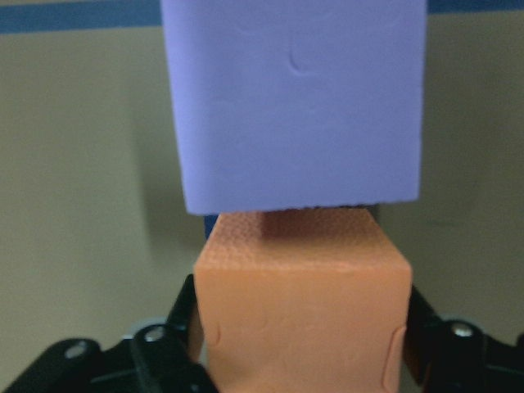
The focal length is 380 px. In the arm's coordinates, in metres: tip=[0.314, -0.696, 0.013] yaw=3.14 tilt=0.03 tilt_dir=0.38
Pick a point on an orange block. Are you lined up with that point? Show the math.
Orange block: pixel (303, 311)
Where the gripper would land: (296, 288)
Error right in the picture ≈ 0.002 m
Error up in the picture ≈ 0.017 m, ignoring height (the point only appears below the landing spot because of the viewpoint)
Picture right, in the arm's axes = (cos(yaw), sin(yaw)) = (cos(3.14), sin(3.14)) = (-1.000, 0.002)
Picture up, in the arm's axes = (-sin(yaw), cos(yaw)) = (-0.002, -1.000)
Move = error right × picture right + error up × picture up = 0.002 × (-1.000, 0.002) + 0.017 × (-0.002, -1.000) = (-0.002, -0.017) m
Goal = tip + move = (0.314, -0.696) + (-0.002, -0.017) = (0.312, -0.713) m
Length of the move = √((-0.002)² + (-0.017)²) = 0.017 m
Lined up (within 0.02 m)? 0.017 < 0.02, so yes
